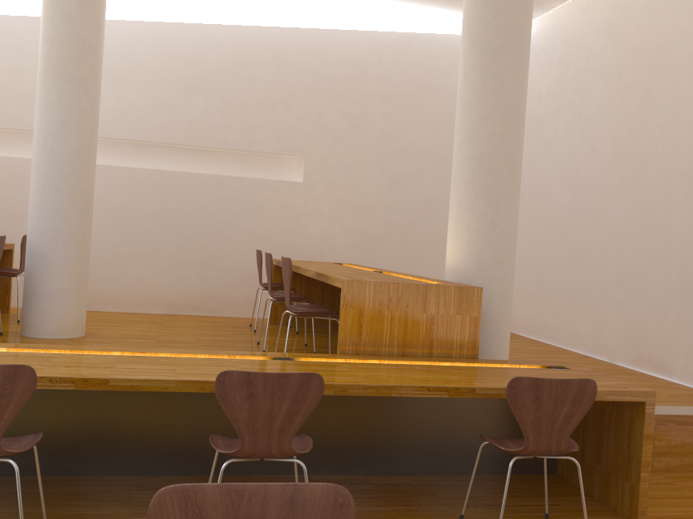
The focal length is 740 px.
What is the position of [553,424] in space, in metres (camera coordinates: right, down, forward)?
(0.82, 0.65, 2.91)

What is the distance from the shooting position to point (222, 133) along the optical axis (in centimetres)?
718

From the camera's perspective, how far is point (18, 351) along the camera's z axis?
129 inches

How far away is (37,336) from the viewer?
5109 millimetres

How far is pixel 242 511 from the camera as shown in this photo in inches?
55.2

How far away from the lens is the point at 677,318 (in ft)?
16.6

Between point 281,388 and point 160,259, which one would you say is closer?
point 281,388

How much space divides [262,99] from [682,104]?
386 centimetres

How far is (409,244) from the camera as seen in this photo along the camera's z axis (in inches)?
300

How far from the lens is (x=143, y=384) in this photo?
9.18 feet

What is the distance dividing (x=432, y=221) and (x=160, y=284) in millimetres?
2819

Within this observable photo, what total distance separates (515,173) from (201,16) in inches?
164

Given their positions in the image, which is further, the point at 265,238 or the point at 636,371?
the point at 265,238

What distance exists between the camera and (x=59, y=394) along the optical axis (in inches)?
135

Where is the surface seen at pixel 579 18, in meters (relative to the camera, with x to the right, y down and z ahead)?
(2.11, -2.18, 6.59)

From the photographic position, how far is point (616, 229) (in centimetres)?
583

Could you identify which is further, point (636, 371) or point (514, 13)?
point (636, 371)

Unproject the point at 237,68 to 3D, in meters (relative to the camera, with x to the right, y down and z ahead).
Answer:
(-1.06, -1.87, 7.19)

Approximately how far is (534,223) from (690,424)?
331 centimetres

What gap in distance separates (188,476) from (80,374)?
3.28ft

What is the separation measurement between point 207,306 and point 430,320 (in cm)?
381

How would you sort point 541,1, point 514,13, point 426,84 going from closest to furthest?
point 514,13, point 541,1, point 426,84

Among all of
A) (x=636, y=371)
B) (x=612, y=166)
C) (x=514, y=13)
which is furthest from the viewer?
(x=612, y=166)
